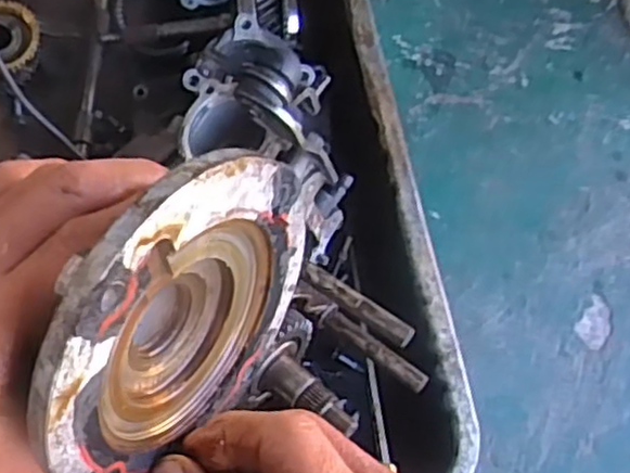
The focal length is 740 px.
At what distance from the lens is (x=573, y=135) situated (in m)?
0.874

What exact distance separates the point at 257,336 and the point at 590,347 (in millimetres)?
633

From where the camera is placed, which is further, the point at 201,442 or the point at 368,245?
the point at 368,245

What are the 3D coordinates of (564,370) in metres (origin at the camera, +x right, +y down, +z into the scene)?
(0.246, 0.141, 0.806)

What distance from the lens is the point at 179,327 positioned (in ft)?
0.770

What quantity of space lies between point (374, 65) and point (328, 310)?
9.67 inches

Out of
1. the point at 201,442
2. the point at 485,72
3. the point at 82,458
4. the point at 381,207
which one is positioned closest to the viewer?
the point at 82,458

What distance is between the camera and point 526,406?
786 millimetres

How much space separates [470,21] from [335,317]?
0.420 metres

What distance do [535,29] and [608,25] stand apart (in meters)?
0.081

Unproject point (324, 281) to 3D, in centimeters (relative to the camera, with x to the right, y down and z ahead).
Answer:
(0.4, 3.5, 55.3)

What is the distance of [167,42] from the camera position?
2.476 feet

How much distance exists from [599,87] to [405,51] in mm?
212

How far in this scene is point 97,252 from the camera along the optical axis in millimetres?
170

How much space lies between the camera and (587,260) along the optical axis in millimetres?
841

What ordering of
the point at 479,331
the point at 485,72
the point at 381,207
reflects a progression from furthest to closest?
the point at 485,72, the point at 479,331, the point at 381,207

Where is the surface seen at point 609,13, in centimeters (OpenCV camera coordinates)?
(31.0, -23.7, 92.4)

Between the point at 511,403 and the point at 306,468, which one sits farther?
the point at 511,403

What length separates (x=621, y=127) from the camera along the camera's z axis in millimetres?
887

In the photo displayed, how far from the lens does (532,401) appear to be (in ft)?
2.586

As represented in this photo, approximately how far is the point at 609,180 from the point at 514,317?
0.600 feet

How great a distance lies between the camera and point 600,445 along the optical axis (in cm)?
78.8
